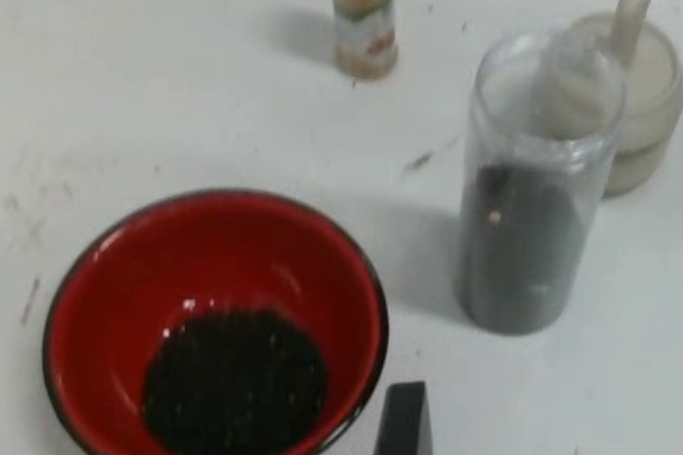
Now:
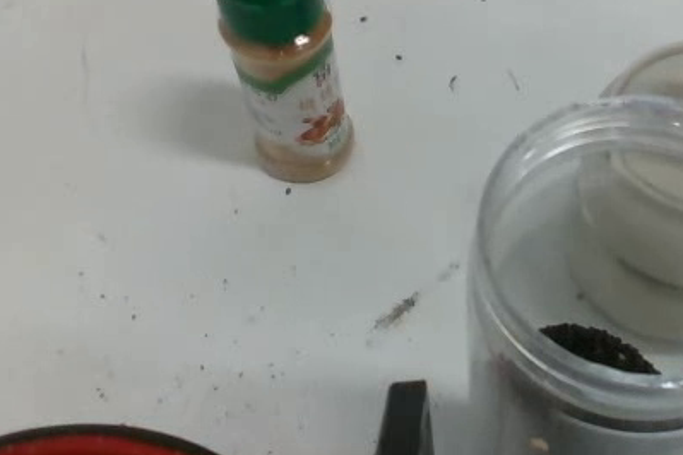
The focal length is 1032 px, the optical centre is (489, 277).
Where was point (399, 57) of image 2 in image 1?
[431, 7]
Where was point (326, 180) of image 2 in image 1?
[379, 80]
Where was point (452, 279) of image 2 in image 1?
[453, 147]
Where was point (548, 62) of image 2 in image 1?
[527, 20]
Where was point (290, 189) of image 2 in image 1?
[355, 82]
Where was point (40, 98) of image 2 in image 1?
[197, 10]
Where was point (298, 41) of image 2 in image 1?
out of view
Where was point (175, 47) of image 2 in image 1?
out of view
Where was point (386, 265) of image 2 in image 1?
[412, 136]
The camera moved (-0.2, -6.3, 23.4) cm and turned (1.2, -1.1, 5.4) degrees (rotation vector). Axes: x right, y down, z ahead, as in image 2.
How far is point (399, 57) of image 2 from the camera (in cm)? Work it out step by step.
In image 1: (431, 7)
Lens distortion: small
Without the rotation = (431, 7) rotated by (-1.2, 1.1, -5.4) degrees = (427, 36)
Disparity in x = 427 − 399 = 28 px
Pixels from centre = 427 − 489 = -62 px
Depth = (focal length × move right − pixels from centre × move ahead) / disparity = (1032 × (-0.2) − (-62) × 23.4) / 28 = (-206.4 − (-1450.8)) / 28 = 1244.4 / 28 = 44.4 cm
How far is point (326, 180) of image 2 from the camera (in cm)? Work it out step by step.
In image 1: (379, 80)
Lens distortion: small
Without the rotation = (379, 80) rotated by (-1.2, 1.1, -5.4) degrees = (382, 113)
Disparity in y = 113 − 180 = -67 px
Pixels from centre = 113 − 277 = -164 px
Depth = (focal length × move down − pixels from centre × move ahead) / disparity = (1032 × (-6.3) − (-164) × 23.4) / (-67) = (-6501.6 − (-3837.6)) / (-67) = -2664 / (-67) = 39.8 cm
